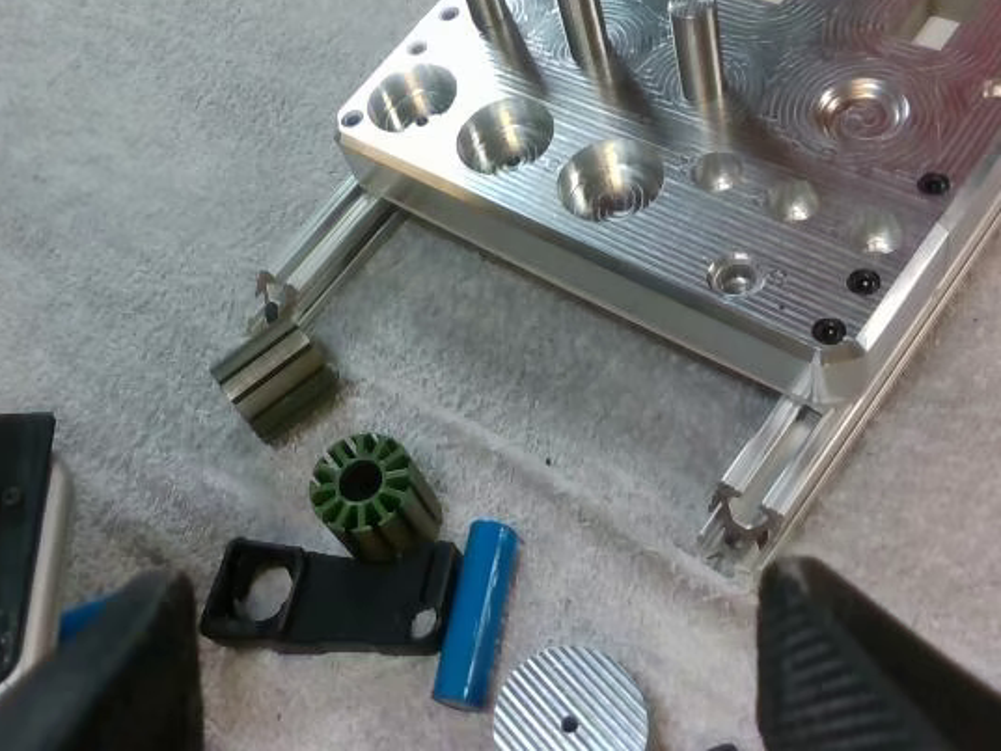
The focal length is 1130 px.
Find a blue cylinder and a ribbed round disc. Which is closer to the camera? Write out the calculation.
Blue cylinder: pixel (489, 559), depth ≈ 40.8 cm
Ribbed round disc: pixel (567, 699), depth ≈ 36.1 cm
Depths: 36.1 < 40.8
Closer: ribbed round disc
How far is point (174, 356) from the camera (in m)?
0.524
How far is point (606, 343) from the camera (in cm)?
46.0
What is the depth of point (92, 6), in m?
0.695
